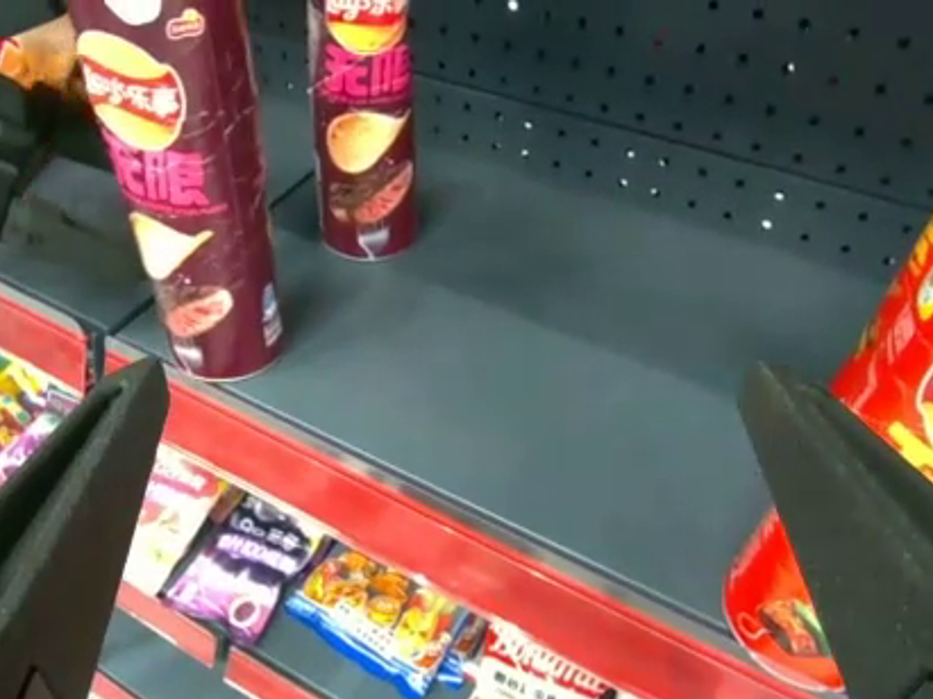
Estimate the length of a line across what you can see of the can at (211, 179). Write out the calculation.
Real size ≈ 6.1 cm
Edge pixels: (124, 195), (263, 171)
Size in pixels = √((263 - 124)² + (195 - 171)²) = 141 px
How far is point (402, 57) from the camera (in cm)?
39.3
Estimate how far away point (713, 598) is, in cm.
31.8
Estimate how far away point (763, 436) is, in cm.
12.0
